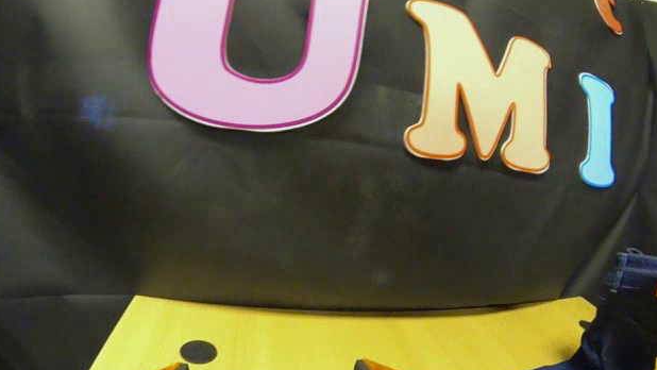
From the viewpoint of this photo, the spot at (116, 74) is 0.372 meters away.
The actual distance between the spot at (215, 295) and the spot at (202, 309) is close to 0.036 meters.
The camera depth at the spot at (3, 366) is 0.332 meters.
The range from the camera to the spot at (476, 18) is 0.484 meters.
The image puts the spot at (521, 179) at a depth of 0.562 meters.
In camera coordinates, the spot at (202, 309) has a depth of 0.496 meters.
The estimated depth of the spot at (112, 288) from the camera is 0.465 meters.
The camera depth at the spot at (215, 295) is 0.511 meters.
